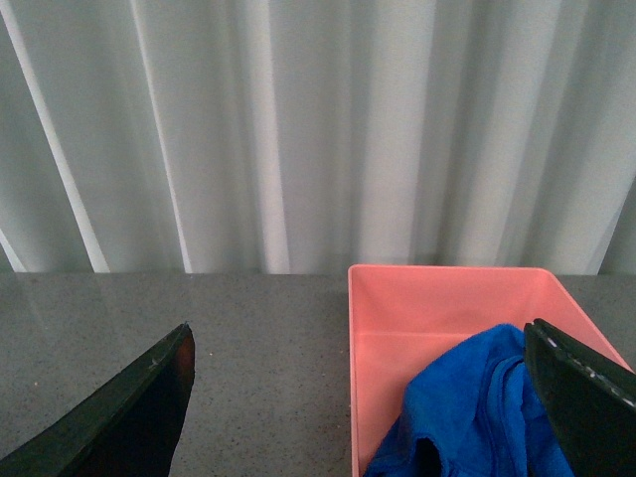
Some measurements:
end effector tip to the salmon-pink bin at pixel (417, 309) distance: 444 millimetres
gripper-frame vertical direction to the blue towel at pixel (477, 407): Down
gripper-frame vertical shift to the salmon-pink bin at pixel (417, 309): 267 millimetres down
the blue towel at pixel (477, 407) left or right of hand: Right
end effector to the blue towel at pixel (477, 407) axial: 172 millimetres
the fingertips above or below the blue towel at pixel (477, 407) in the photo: Above
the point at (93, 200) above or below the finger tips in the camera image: Above
